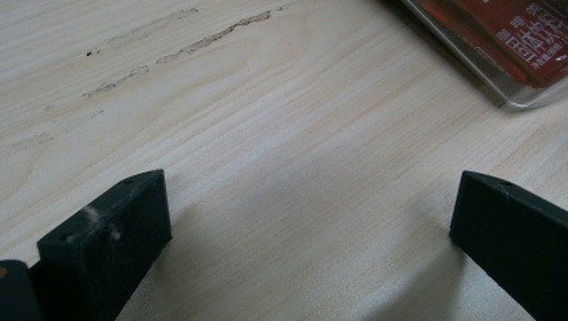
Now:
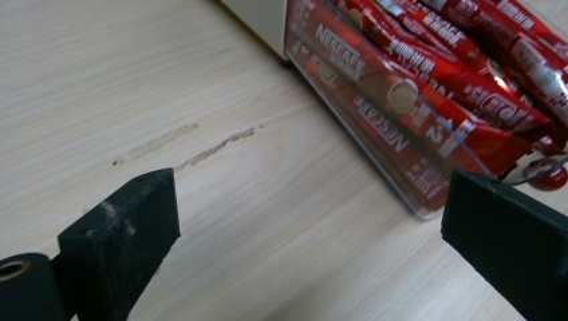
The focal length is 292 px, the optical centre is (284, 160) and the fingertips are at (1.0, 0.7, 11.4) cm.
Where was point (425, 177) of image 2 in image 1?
[532, 33]
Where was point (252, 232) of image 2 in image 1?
[269, 130]
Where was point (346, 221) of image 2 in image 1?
[403, 116]
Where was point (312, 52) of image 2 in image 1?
out of view
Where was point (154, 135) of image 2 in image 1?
[141, 22]
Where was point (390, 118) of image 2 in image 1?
out of view
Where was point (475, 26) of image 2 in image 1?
out of view
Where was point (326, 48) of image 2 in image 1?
out of view
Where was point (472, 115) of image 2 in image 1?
out of view
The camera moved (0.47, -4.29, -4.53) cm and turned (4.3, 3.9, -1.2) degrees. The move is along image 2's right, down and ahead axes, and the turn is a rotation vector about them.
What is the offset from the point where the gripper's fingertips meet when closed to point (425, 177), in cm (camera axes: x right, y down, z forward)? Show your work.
In image 1: (532, 33)
Lens distortion: small
Without the rotation = (532, 33) rotated by (-4.3, -3.9, 1.2) degrees = (496, 69)
Disparity in y = 69 − 177 = -108 px
Pixels from centre = 69 − 160 = -91 px
Depth = (focal length × move down − pixels from centre × move ahead) ÷ disparity = (292 × (-4.29) − (-91) × (-4.53)) ÷ (-108) = (-1252.68 − 412.23) ÷ (-108) = -1664.91 ÷ (-108) = 15.4 cm
Right of the camera = (x − centre x) × depth ÷ focal length = (425 − 284) × 15.4 ÷ 292 = 7.4 cm
Down from the camera = (y − centre y) × depth ÷ focal length = (177 − 160) × 15.4 ÷ 292 = 0.9 cm
From the fingertips = (right, down, depth) − fingertips = (7.4, 0.9, 15.4) − (1.0, 0.7, 11.4) = (6.4, 0.2, 4.0) cm
If I closed now, would that point be between the fingertips? no
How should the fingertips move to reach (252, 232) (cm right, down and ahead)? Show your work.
In image 1: (269, 130)
Lens distortion: small
Without the rotation = (269, 130) rotated by (-4.3, -3.9, 1.2) degrees = (249, 151)
Disparity in y = 151 − 232 = -81 px
Pixels from centre = 151 − 160 = -9 px
Depth = (focal length × move down − pixels from centre × move ahead) ÷ disparity = (292 × (-4.29) − (-9) × (-4.53)) ÷ (-81) = (-1252.68 − 40.77) ÷ (-81) = -1293.45 ÷ (-81) = 16.0 cm
Right of the camera = (x − centre x) × depth ÷ focal length = (252 − 284) × 16.0 ÷ 292 = -1.8 cm
Down from the camera = (y − centre y) × depth ÷ focal length = (232 − 160) × 16.0 ÷ 292 = 3.9 cm
From the fingertips = (right, down, depth) − fingertips = (-1.8, 3.9, 16.0) − (1.0, 0.7, 11.4) = (-2.8, 3.2, 4.6) cm
If I closed now, would that point be between the fingertips? no
